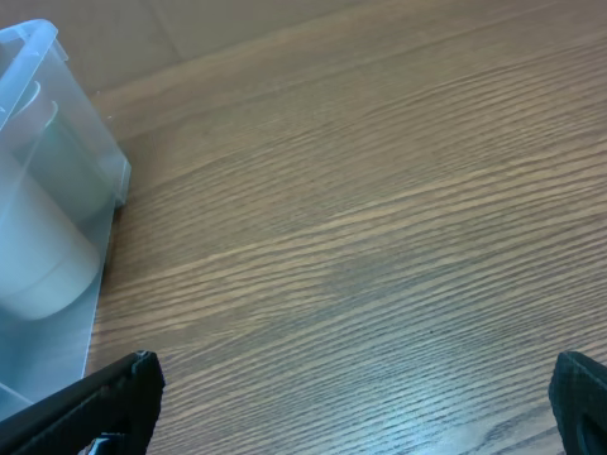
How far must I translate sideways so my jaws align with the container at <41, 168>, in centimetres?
left 20.8 centimetres
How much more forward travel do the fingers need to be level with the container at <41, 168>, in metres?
0.190 metres
